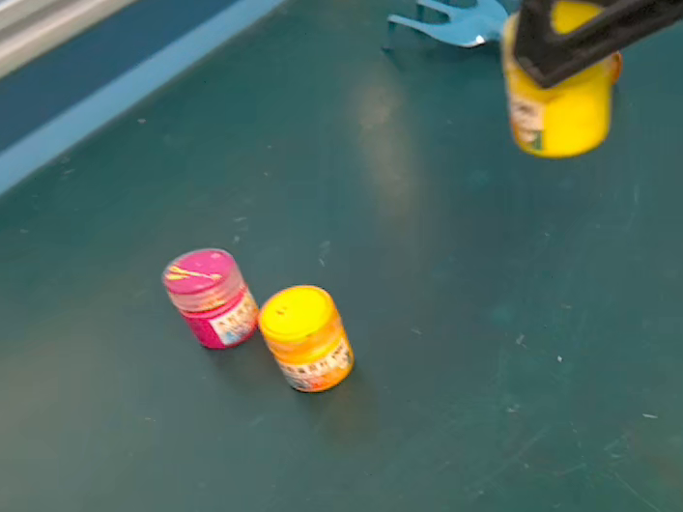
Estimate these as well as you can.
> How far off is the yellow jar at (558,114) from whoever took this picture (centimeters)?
20.8 centimeters
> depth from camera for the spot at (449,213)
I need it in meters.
0.376 meters
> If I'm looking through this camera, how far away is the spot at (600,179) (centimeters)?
36.5 centimeters
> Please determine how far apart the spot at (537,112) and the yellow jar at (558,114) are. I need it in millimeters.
7 millimeters
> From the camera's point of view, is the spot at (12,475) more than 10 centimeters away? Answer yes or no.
yes
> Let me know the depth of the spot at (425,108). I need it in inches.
18.4 inches
